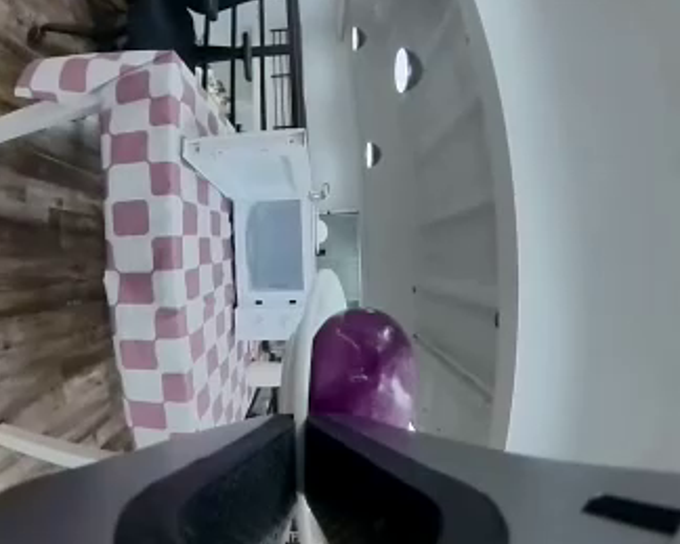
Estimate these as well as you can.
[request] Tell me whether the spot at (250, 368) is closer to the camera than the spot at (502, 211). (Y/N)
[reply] Y
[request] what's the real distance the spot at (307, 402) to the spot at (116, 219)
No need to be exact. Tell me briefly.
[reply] Around 0.6 m, point to point.
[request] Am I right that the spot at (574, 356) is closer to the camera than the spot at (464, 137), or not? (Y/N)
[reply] Y
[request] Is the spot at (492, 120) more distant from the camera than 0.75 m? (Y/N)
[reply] Y
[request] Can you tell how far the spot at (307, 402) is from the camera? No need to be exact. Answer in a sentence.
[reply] It's 0.1 m away.
